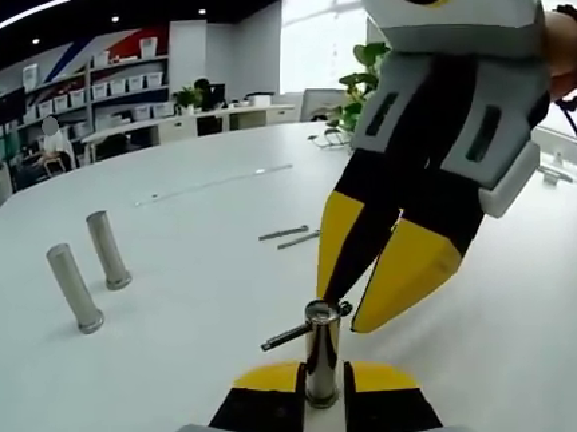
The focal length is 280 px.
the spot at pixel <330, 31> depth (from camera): 9.9 feet
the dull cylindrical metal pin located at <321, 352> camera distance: 0.3 feet
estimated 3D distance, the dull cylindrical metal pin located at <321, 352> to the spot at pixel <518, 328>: 0.5 feet
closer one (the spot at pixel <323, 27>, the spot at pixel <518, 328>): The spot at pixel <518, 328>
